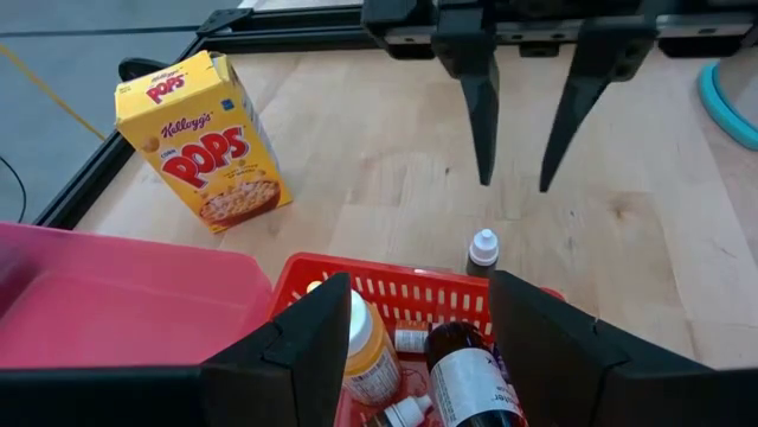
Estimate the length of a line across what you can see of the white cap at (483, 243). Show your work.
Real size ≈ 2.2 cm
Edge pixels: (483, 229), (483, 266)
Size in the image = 266 - 229 = 37 px
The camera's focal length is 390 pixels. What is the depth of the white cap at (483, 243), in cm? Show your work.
Distance from the camera = focal length * real size / size in the image = 390 * 2.2 / 37 = 23.2 cm
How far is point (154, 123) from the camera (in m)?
0.234
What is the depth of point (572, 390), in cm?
6.7
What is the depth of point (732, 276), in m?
0.234
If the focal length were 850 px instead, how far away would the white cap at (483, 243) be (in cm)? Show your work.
Distance from the camera = focal length * real size / size in the image = 850 * 2.2 / 37 = 50.5 cm
